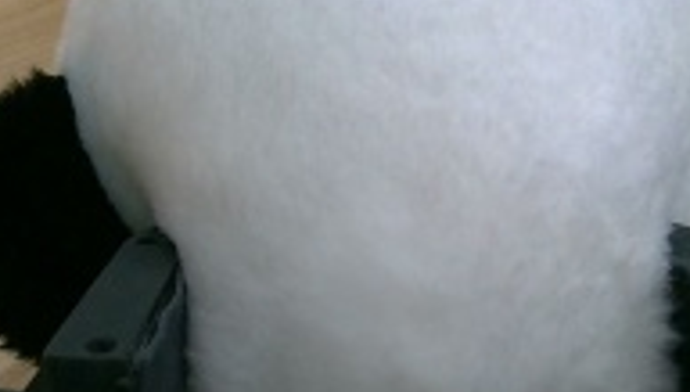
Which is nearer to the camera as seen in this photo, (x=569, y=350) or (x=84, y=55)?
(x=569, y=350)

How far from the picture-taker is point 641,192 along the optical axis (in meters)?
0.084

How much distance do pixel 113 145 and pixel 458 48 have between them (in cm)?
4.6

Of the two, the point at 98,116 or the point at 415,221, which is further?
the point at 98,116

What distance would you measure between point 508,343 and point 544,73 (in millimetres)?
28

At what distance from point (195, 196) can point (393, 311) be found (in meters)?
0.026

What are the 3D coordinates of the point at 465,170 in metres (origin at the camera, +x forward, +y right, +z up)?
(0.079, 0.012, 0.002)

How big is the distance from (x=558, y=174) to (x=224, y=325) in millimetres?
40

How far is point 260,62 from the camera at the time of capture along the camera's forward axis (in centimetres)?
8.8

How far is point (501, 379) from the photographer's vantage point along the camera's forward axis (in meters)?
0.080

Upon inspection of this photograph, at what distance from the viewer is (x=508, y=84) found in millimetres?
80

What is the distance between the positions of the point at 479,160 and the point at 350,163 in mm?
13

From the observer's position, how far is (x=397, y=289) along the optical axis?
0.260ft

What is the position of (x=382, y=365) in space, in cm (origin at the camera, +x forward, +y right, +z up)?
(8.0, 0.4, -1.8)

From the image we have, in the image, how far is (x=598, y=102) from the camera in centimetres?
8.2

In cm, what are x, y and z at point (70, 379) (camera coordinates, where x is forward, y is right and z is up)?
(7.0, -2.5, -1.7)

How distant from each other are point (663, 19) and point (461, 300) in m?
0.049

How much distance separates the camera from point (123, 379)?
0.070 metres

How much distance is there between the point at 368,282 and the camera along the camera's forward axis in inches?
3.14

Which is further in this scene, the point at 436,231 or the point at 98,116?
the point at 98,116

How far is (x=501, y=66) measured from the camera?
0.081m
